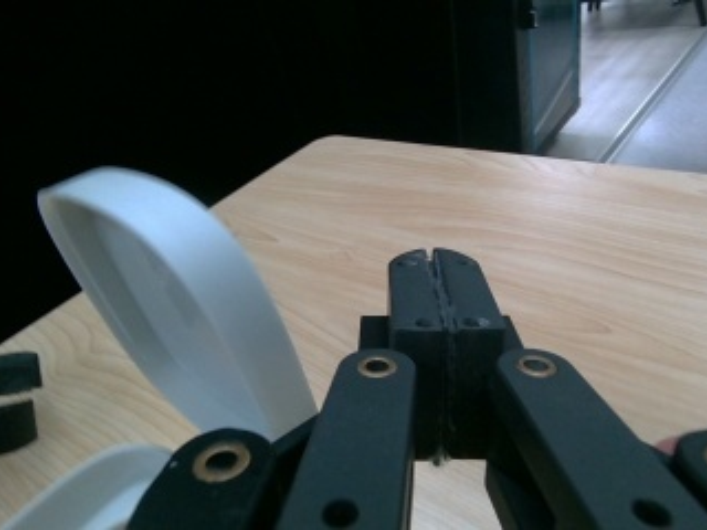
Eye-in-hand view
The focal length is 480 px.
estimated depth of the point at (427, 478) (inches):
8.5
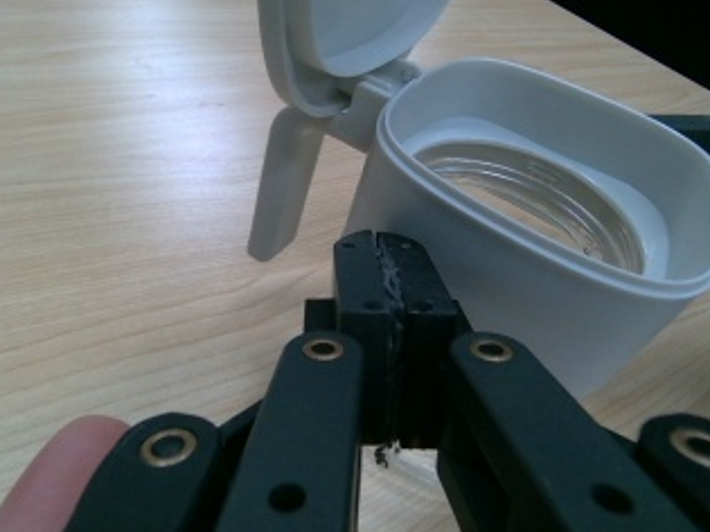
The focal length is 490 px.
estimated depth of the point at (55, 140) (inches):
9.2
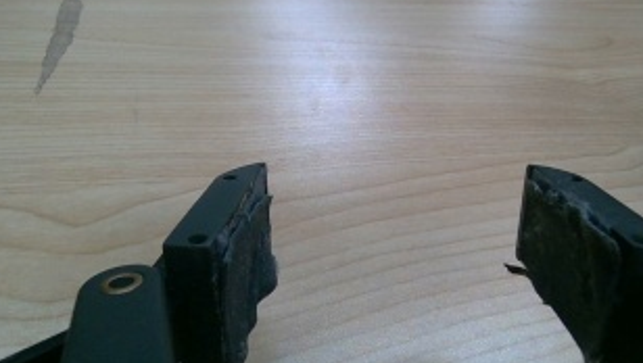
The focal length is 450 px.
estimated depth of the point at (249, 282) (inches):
3.3
